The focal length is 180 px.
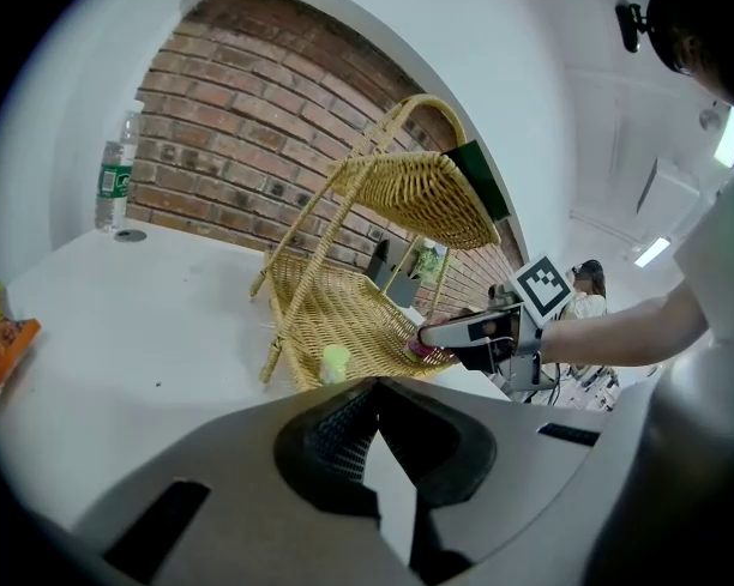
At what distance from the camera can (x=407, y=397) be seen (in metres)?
0.076

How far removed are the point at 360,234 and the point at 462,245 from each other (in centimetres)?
48.9

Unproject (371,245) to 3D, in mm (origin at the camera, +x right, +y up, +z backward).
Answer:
(15, 183, -676)

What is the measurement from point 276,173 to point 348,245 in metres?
0.324

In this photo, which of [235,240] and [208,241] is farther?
[235,240]

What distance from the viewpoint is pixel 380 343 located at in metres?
0.264

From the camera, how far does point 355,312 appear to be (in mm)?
313

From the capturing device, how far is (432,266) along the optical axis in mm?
529

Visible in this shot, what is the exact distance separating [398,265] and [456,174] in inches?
9.24

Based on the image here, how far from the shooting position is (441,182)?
3.95 inches

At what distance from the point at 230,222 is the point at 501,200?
1.911 feet

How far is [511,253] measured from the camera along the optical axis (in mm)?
1398

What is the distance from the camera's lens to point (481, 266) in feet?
3.953

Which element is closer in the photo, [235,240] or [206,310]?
[206,310]

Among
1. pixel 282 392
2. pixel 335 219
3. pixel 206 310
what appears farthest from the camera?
pixel 206 310

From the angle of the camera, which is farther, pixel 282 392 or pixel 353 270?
pixel 353 270

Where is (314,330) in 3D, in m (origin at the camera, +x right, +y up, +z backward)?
(-0.066, -0.047, -0.222)

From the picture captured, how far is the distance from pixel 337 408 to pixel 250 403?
117mm

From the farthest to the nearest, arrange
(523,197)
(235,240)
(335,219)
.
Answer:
1. (523,197)
2. (235,240)
3. (335,219)

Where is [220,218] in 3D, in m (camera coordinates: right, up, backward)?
(-0.400, 0.199, -0.396)

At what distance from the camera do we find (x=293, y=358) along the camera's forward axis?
126 millimetres

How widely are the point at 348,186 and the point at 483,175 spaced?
130 millimetres

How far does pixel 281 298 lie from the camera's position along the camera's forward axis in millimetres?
230
